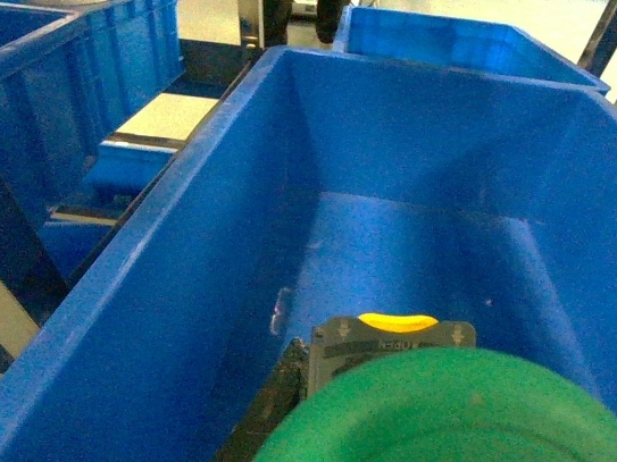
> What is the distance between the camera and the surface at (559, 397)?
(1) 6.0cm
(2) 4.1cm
(1) 6.0cm
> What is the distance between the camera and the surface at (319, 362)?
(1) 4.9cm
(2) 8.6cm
(2) 8.6cm
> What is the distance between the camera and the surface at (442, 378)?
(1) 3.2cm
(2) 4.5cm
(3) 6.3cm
(3) 6.3cm
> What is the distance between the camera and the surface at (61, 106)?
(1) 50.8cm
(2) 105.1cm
(1) 50.8cm
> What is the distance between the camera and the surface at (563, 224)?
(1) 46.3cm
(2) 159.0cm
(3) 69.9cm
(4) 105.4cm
(1) 46.3cm
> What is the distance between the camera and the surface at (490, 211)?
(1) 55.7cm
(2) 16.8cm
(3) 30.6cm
(1) 55.7cm
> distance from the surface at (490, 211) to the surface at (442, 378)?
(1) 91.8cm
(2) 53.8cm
(2) 53.8cm
